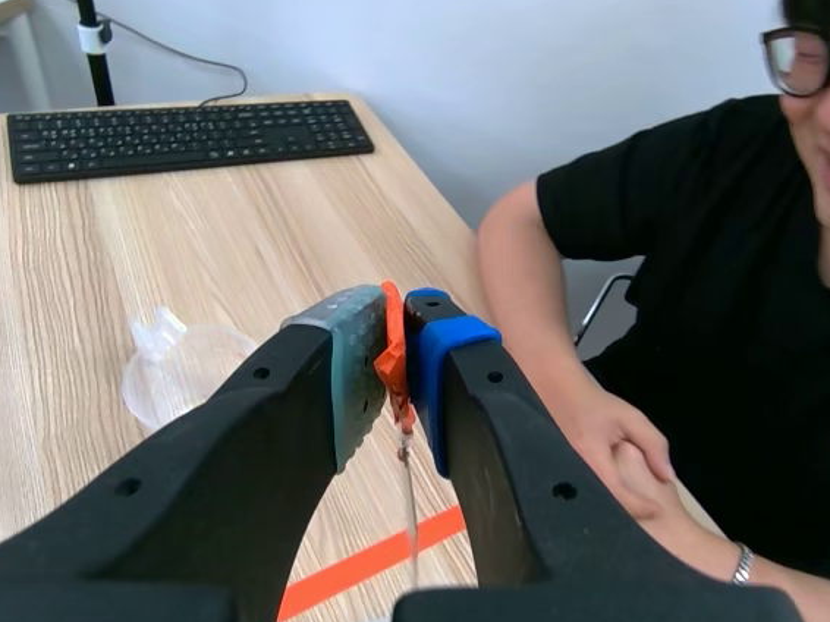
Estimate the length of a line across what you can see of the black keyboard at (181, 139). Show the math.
Physical span ≈ 41.0 cm
Edges: (10, 149), (363, 129)
Span in pixels = √((363 - 10)² + (149 - 129)²) = 354 px
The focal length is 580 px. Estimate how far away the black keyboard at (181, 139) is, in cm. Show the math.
Distance = focal length · physical span / span in pixels = 580 · 41.0 / 354 = 67.2 cm
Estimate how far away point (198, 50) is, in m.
0.895
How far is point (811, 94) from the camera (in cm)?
34.0
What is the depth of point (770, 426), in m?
0.564
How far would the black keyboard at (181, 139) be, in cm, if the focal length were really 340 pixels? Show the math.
Distance = focal length · physical span / span in pixels = 340 · 41.0 / 354 = 39.4 cm
